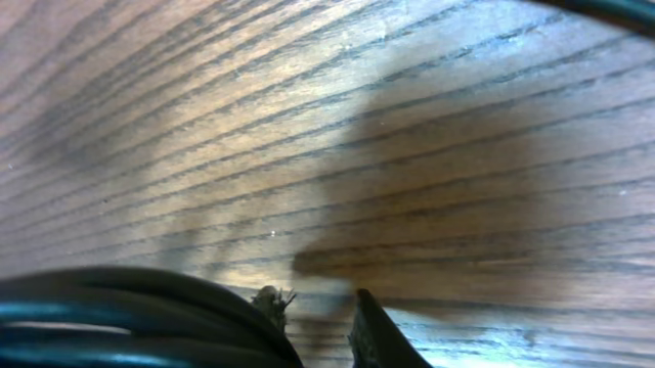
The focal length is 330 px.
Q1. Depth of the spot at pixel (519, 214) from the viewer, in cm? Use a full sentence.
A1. The z-distance from the camera to the spot at pixel (519, 214) is 8.3 cm.

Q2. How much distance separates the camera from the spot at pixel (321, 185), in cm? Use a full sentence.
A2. The distance between the camera and the spot at pixel (321, 185) comes out to 10.1 cm.

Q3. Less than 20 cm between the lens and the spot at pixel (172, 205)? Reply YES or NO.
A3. YES

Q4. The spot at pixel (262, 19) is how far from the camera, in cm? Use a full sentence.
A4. The distance between the lens and the spot at pixel (262, 19) is 9.8 cm.

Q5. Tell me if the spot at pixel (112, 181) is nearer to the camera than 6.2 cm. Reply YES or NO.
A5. NO

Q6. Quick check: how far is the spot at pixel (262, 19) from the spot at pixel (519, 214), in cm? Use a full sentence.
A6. The actual distance between the spot at pixel (262, 19) and the spot at pixel (519, 214) is close to 9.0 cm.

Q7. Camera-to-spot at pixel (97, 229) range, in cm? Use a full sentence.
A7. By my estimate, the spot at pixel (97, 229) is 14.1 cm from the camera.

